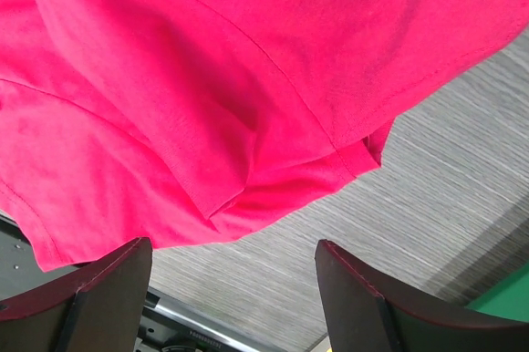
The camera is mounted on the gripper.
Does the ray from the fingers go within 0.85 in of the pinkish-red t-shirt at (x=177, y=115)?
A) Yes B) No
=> B
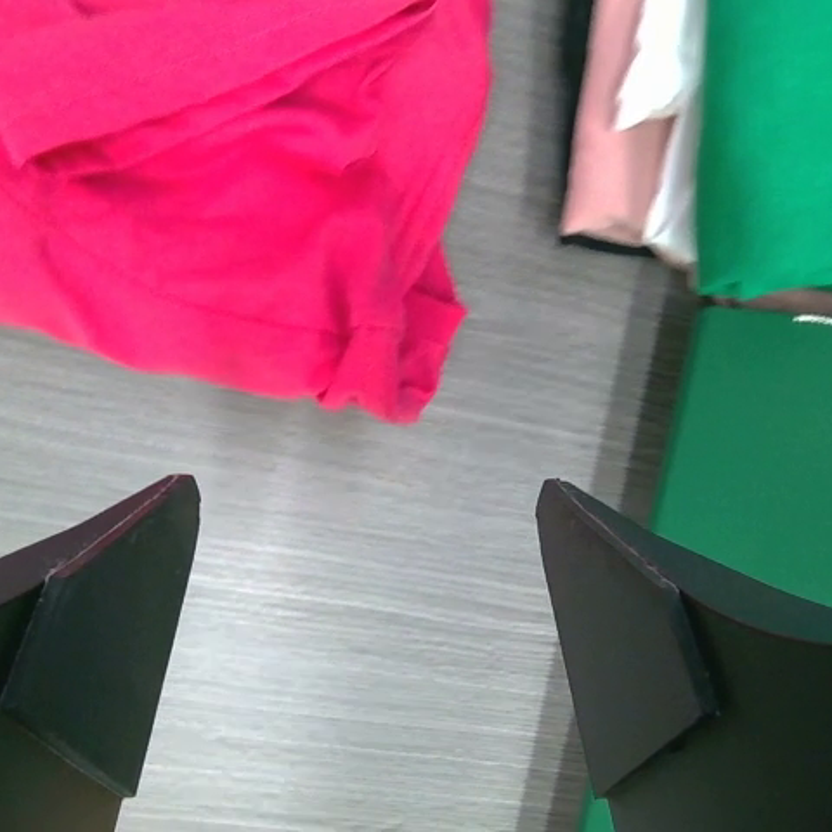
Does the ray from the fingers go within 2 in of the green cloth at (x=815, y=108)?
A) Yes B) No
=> B
